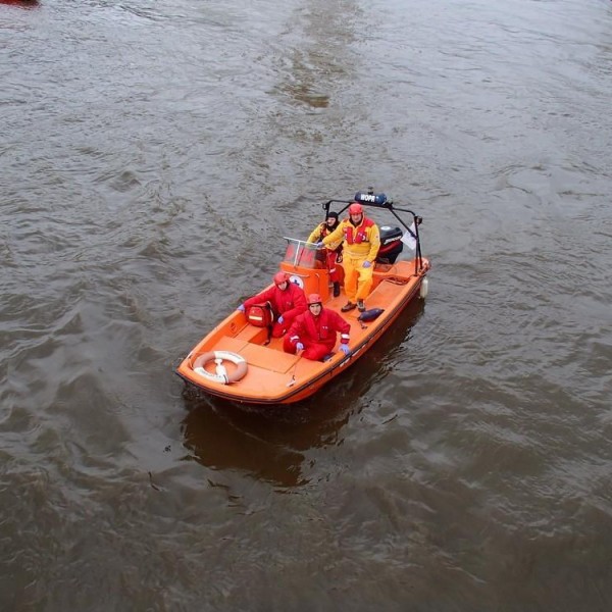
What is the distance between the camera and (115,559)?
687 cm

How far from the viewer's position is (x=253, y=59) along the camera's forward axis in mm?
23234

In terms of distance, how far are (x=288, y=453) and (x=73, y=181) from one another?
31.3ft

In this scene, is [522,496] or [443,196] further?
[443,196]

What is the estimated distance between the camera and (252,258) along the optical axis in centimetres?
1271

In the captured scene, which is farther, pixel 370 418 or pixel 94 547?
pixel 370 418

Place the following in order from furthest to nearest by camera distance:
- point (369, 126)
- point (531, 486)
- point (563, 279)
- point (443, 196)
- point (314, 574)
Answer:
point (369, 126) → point (443, 196) → point (563, 279) → point (531, 486) → point (314, 574)

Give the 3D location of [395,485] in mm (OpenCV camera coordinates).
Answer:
(1088, 2182, 7969)

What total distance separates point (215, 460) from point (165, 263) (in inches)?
207

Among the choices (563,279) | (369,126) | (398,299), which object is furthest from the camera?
(369,126)

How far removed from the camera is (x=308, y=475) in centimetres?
804

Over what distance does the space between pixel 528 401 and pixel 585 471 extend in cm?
139

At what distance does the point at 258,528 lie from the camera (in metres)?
7.31

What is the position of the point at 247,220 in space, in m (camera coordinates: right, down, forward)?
(-1.26, -1.84, 14.09)

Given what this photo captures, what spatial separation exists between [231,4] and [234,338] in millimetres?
24047

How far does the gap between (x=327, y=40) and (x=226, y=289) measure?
677 inches

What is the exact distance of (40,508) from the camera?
736cm

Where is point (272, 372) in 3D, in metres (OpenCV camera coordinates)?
(-0.43, 0.88, 8.57)

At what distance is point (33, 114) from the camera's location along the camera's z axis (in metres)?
17.7

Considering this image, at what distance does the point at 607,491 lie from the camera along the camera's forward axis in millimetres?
8062

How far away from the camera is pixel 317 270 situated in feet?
33.7

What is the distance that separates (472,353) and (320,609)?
17.1 feet
